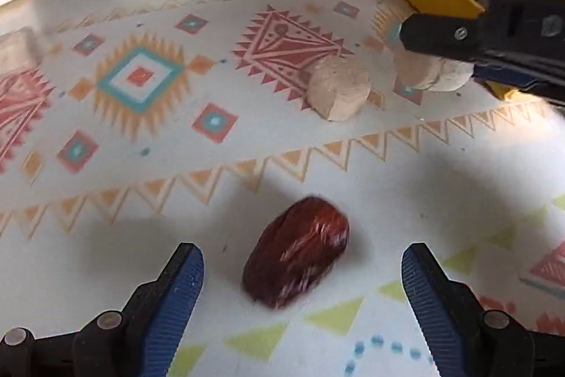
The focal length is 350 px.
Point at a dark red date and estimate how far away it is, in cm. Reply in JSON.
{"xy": [296, 259], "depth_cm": 11.1}
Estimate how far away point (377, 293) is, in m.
0.129
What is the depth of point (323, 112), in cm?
17.7
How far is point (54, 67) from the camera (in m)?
0.176
